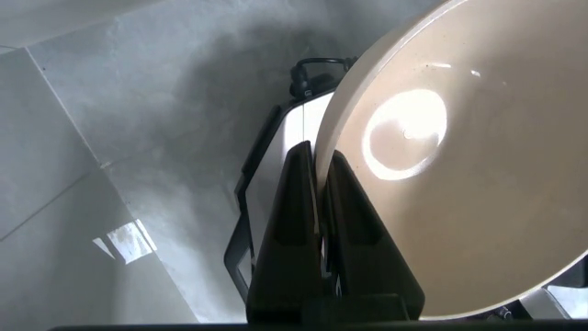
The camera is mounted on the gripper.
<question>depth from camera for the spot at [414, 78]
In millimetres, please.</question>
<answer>152 millimetres.</answer>
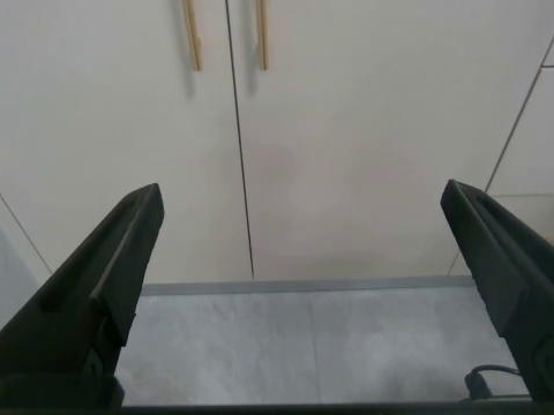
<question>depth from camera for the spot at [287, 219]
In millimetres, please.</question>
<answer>669 millimetres.</answer>
